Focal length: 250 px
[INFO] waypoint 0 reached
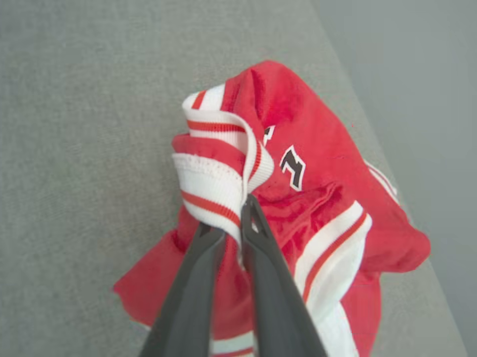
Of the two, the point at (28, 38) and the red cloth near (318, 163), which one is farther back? The point at (28, 38).
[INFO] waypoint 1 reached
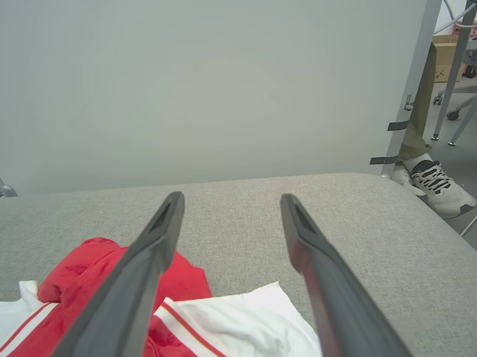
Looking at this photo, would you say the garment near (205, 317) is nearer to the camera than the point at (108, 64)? Yes.
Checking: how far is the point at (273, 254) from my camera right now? 30.5 centimetres.
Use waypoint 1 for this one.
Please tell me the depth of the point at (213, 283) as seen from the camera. 27.2 centimetres.
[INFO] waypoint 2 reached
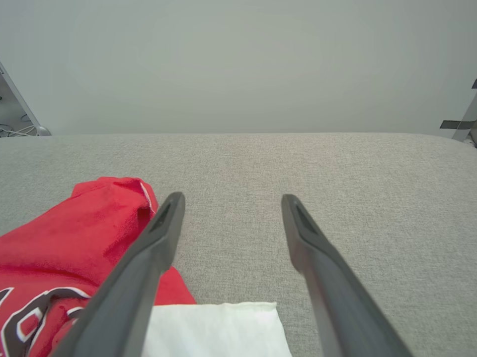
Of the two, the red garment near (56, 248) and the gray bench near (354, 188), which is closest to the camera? The red garment.
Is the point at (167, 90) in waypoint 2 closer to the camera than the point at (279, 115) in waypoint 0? No.
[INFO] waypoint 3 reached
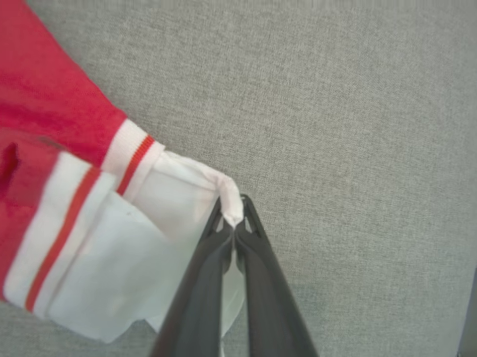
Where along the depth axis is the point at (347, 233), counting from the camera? 15.5 centimetres.
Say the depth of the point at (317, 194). 14.8 centimetres.
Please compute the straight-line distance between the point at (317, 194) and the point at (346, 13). 12.1 centimetres.
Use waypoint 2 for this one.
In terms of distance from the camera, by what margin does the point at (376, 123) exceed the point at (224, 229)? 32.1 centimetres.
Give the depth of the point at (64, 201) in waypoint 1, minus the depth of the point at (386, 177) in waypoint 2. 12.7 centimetres.
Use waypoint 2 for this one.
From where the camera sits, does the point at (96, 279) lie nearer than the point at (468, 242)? Yes.
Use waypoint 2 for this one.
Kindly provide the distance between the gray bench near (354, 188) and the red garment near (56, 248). 31.1 centimetres.
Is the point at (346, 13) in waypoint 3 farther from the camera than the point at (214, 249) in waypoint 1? No.
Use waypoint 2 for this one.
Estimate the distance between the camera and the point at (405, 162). 33.8 centimetres.
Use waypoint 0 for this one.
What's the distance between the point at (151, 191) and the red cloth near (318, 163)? 12.0 centimetres.
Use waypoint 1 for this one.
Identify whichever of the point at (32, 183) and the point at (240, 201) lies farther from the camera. The point at (32, 183).
